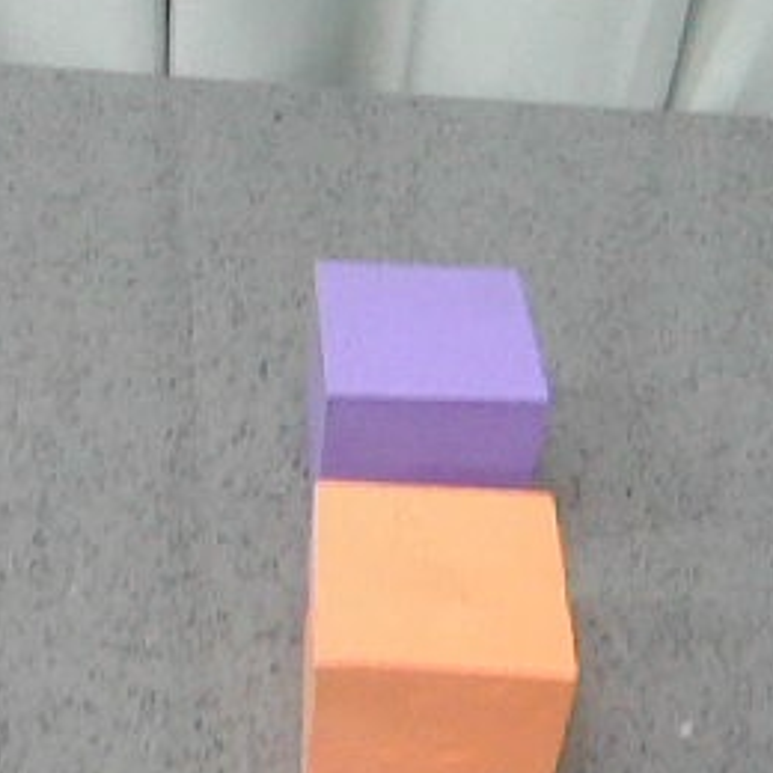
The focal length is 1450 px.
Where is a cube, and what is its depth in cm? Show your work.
Pixel: (444, 667)
Endpoints: (306, 649), (574, 659)
Span in pixels = √((574 − 306)² + (659 − 649)²) = 268 px
True span ≈ 6.0 cm
Depth = focal length × true span / span in pixels = 1450 × 6.0 / 268 = 32.5 cm
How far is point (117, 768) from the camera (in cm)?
36.7
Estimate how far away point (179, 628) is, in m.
0.400
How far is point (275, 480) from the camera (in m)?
0.445
